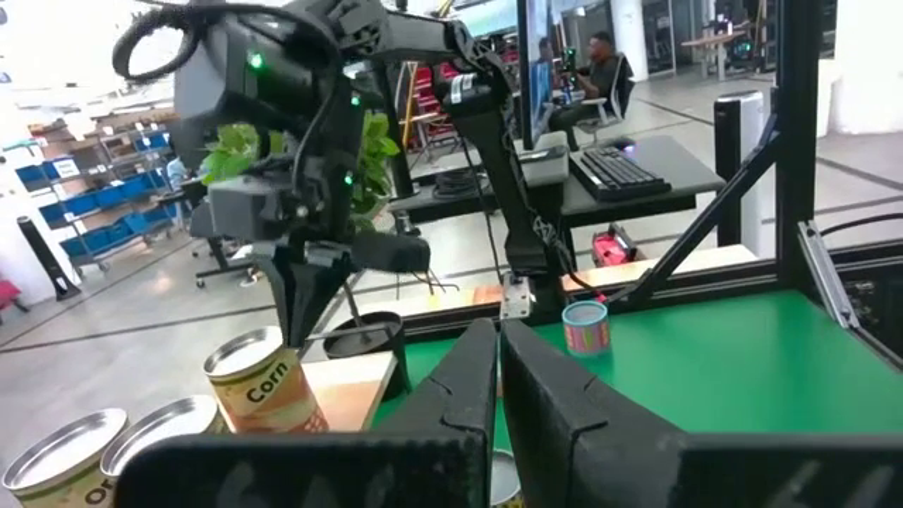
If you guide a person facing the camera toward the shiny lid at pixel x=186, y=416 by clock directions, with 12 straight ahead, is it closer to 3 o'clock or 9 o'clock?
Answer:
3 o'clock
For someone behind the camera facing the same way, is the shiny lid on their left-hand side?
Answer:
Yes
